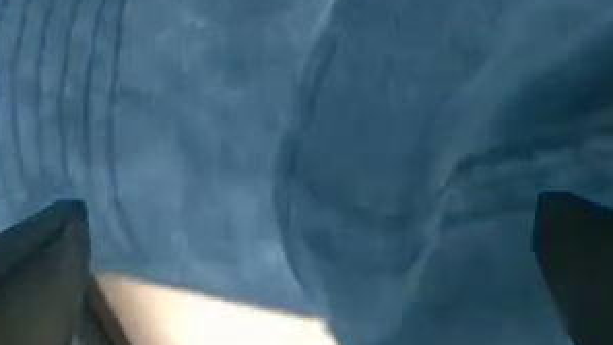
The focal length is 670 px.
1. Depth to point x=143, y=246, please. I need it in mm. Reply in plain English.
Point x=143, y=246 sits 140mm from the camera.
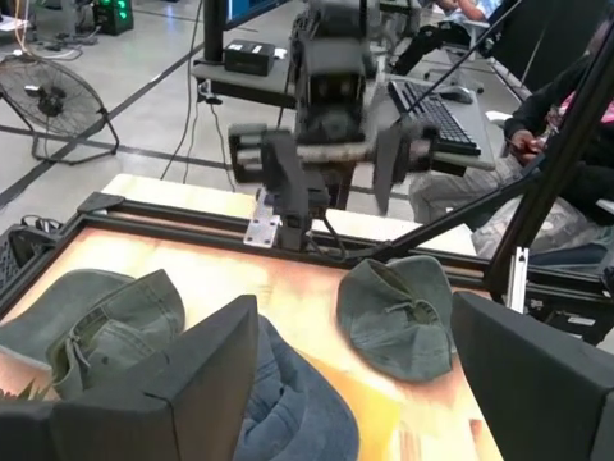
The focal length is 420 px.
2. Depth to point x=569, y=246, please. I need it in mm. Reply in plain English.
Point x=569, y=246 sits 1388mm from the camera.
